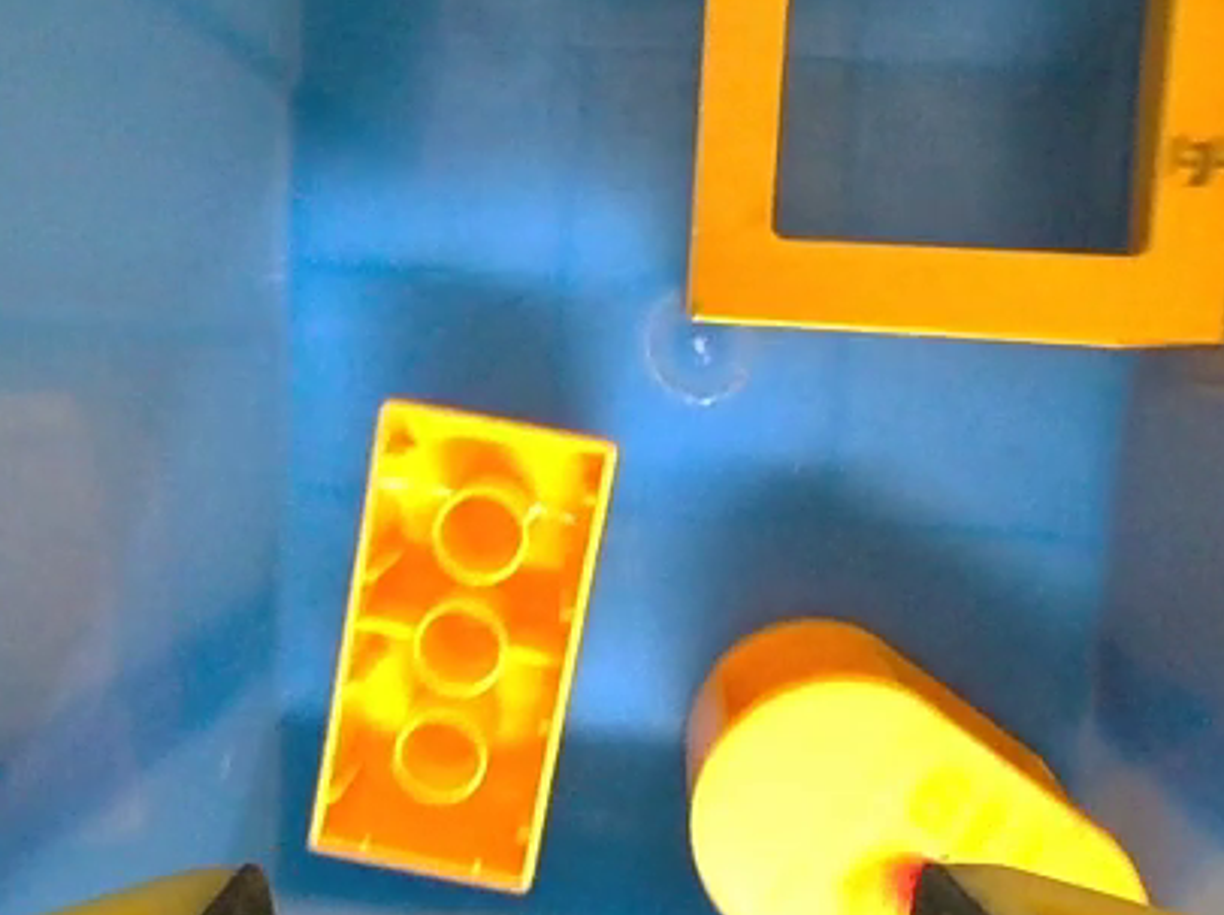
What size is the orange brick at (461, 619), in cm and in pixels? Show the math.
Actual span ≈ 6.5 cm
Endpoints: (413, 871), (501, 417)
Apparent span = sqrt((501 - 413)^2 + (871 - 417)^2) = 462 px
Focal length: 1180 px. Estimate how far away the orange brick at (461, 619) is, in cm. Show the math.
Distance from the camera = focal length * actual span / apparent span = 1180 * 6.5 / 462 = 16.6 cm
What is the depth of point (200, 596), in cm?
15.5
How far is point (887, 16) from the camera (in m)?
0.168
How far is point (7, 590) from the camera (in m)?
0.111
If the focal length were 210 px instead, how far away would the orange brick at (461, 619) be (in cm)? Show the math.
Distance from the camera = focal length * actual span / apparent span = 210 * 6.5 / 462 = 3.0 cm
